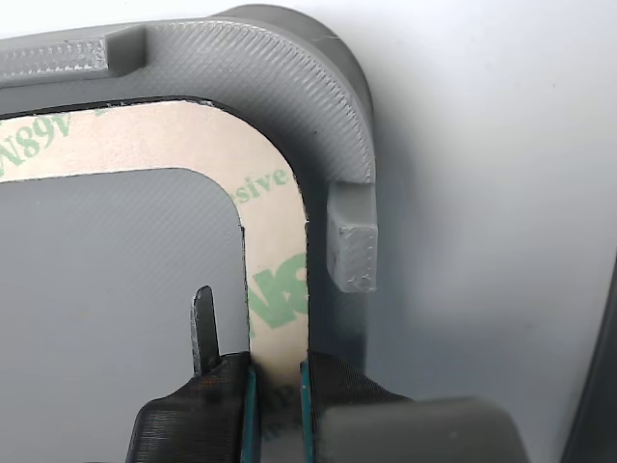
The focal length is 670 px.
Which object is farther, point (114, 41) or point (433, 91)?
point (433, 91)

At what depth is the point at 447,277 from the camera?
189 millimetres

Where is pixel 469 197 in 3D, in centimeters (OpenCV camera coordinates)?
(4.1, -1.4, 17.8)

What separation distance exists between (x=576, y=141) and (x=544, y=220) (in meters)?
0.025

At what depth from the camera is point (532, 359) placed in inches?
7.85

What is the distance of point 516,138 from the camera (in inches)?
6.71

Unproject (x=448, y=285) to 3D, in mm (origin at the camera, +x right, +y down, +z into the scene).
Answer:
(37, 11, 190)

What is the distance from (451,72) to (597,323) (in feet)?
0.302

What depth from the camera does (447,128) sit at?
0.171m

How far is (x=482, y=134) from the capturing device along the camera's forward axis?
17.1 cm

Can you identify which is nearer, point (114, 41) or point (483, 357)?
point (114, 41)

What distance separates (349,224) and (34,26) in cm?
12.2

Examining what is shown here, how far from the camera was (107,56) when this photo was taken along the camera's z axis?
0.098 meters

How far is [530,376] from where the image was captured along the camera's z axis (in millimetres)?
202

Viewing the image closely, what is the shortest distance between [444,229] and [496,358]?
0.157 ft

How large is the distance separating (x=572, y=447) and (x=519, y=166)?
108 mm

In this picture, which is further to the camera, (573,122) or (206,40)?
(573,122)

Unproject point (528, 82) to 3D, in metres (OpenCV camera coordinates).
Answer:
(0.056, -0.044, 0.164)

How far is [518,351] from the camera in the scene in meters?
0.198

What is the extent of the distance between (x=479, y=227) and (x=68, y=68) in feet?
0.402

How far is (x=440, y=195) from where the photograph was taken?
0.586 feet
